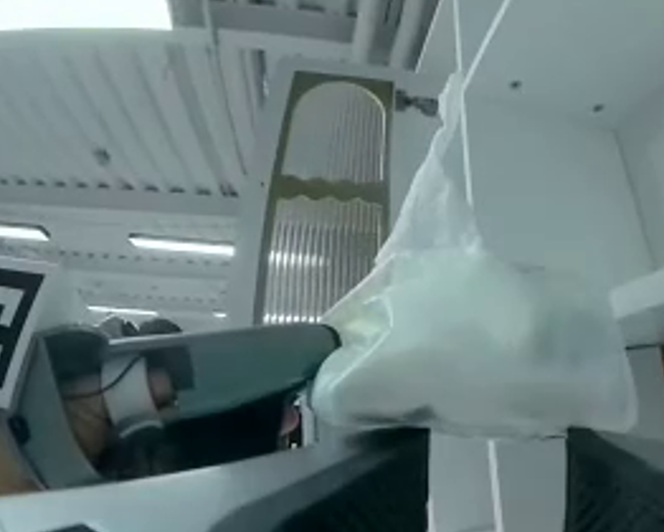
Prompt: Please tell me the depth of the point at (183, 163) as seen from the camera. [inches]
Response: It's roughly 121.5 in from the lens.

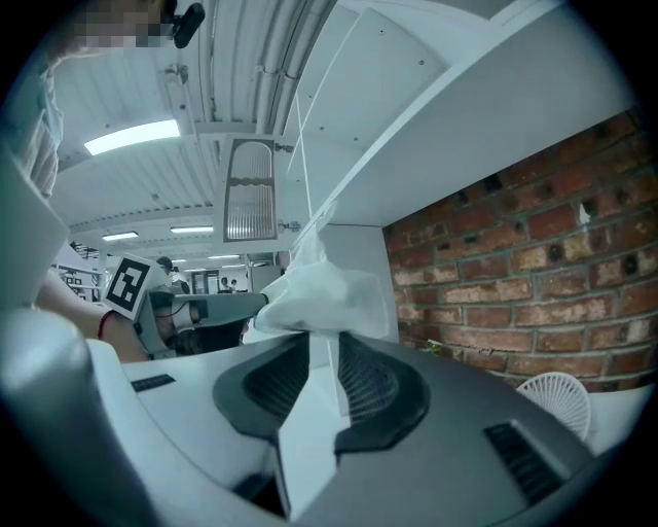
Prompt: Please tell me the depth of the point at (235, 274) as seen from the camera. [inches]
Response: It's roughly 160.0 in from the lens.

